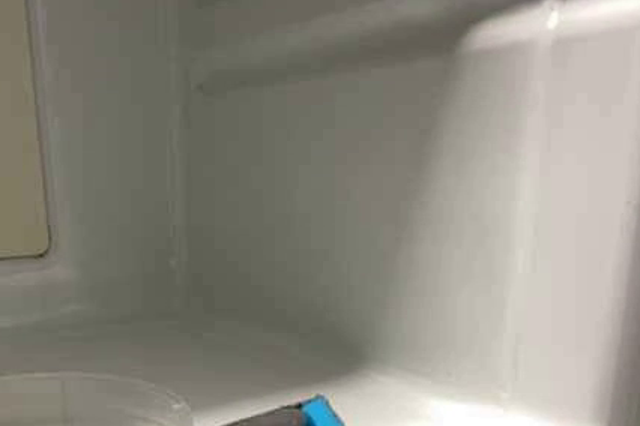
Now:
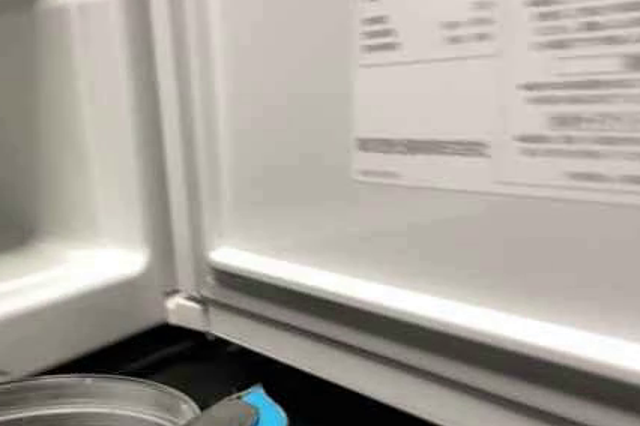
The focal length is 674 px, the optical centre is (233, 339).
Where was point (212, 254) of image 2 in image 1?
out of view
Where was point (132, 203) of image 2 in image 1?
[590, 352]
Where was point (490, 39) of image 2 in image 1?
out of view
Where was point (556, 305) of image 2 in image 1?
out of view
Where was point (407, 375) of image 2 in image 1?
out of view
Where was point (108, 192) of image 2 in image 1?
[539, 328]
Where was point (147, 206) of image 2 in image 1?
[617, 360]
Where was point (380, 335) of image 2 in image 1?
out of view
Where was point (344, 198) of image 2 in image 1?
out of view
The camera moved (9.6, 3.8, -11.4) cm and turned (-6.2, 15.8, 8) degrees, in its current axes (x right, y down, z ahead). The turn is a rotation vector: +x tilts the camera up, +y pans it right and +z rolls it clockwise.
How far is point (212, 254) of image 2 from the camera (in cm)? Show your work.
Same point in image 1: out of view, so can't triangulate
Estimated depth ≈ 31.2 cm
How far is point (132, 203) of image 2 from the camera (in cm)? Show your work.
Same point in image 1: (590, 352)
Lens distortion: small
Corrected for the turn = (590, 352) rotated by (6.2, -15.8, -8) degrees = (373, 248)
Parallax in x = 373 - 132 = 241 px
Pixels from centre = 373 - 233 = 140 px
Depth = (focal length · move right - pixels from centre · move ahead) / parallax = (674 · 9.6 - 140 · (-11.4)) / 241 = (6470.4 - (-1596)) / 241 = 8066.4 / 241 = 33.5 cm
